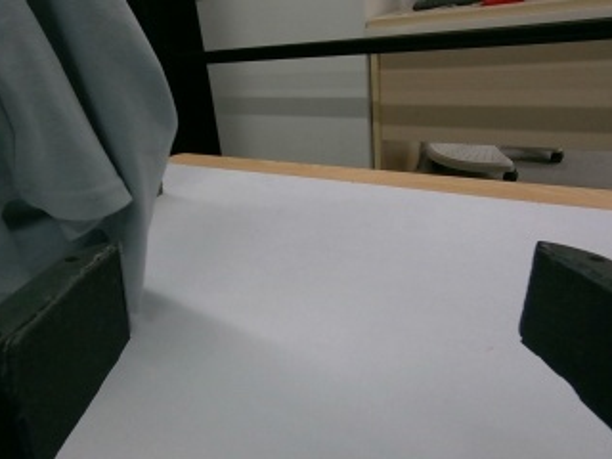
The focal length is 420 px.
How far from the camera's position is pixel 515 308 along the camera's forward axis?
28.8cm

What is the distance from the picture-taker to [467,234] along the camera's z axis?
1.245 feet

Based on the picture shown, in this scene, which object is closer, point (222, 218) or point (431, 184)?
point (222, 218)

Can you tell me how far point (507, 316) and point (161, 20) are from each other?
1.533 m

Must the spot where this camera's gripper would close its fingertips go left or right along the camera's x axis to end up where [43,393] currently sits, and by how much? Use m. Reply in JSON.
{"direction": "left", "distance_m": 0.043}

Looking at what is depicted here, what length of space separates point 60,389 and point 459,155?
2.005 metres

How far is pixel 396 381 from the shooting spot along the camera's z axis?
0.244 m

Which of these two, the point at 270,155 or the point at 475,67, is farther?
the point at 270,155

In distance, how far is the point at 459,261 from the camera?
344mm

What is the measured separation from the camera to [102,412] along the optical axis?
24.3 cm

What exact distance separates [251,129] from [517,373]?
165.4 cm

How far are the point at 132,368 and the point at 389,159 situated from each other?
155.6cm

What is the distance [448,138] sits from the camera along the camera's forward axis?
1476 millimetres

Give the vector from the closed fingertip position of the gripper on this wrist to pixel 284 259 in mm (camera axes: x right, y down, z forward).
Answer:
(-24, 20, 262)

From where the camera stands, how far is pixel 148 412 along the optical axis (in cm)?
24.0

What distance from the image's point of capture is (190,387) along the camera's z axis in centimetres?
25.3

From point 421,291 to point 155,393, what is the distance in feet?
0.646

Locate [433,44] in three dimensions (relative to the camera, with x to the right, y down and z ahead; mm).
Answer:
(321, -468, 1065)

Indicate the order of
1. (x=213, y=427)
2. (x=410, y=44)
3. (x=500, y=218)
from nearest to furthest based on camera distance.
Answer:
(x=213, y=427), (x=500, y=218), (x=410, y=44)

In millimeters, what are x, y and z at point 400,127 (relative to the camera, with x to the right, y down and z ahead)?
(343, -373, 1532)

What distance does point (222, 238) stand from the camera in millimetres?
420

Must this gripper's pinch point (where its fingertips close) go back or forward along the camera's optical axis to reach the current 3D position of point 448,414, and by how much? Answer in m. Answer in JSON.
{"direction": "forward", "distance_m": 0.110}

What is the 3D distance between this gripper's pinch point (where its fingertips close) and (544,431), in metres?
0.176

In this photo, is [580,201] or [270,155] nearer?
[580,201]

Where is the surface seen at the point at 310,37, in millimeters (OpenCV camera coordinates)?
(16, -686, 1480)

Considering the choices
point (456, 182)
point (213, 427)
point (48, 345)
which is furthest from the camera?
point (456, 182)

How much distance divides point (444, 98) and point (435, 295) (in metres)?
1.263
